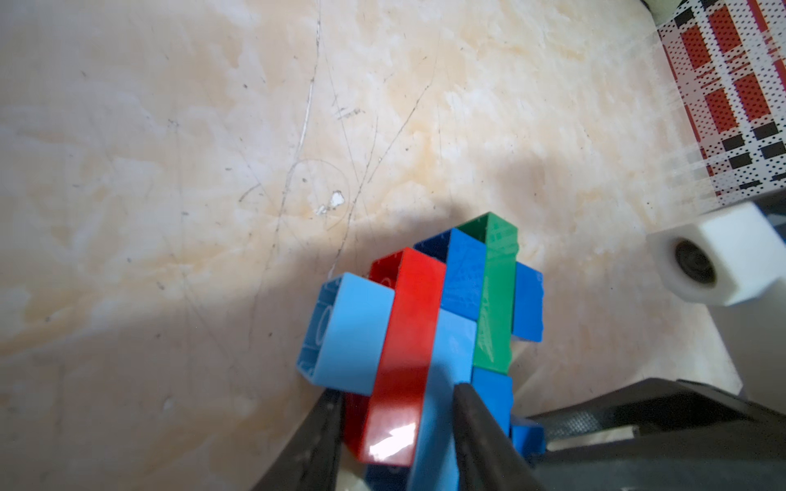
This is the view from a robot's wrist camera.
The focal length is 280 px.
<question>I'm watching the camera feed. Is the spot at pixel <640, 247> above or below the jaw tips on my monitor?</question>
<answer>above</answer>
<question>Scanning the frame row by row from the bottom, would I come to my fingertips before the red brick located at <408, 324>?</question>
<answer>yes</answer>
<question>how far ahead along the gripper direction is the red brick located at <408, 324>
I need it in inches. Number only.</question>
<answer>0.4</answer>
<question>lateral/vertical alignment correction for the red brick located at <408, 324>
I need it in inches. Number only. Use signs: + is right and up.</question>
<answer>[0.1, 0.9]</answer>
